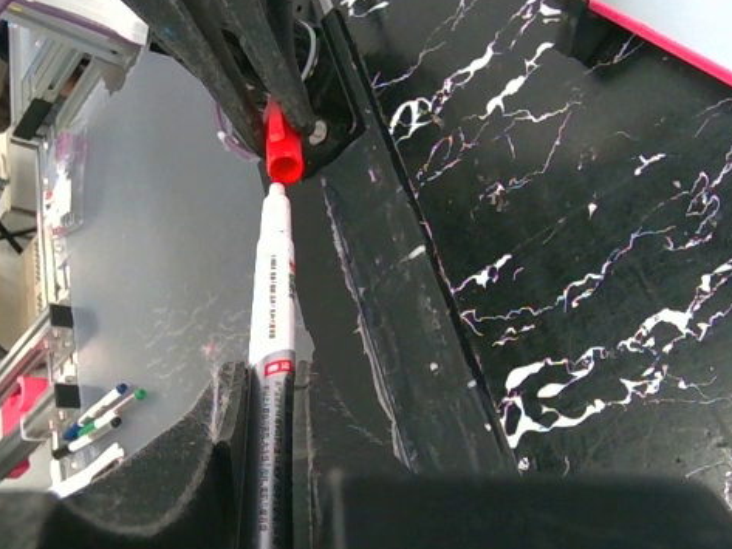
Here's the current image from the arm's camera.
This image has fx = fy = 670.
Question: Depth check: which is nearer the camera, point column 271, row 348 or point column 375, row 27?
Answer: point column 271, row 348

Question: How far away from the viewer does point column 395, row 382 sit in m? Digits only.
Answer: 0.440

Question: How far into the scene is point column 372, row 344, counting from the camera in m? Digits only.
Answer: 0.460

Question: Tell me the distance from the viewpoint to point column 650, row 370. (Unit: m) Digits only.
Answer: 0.334

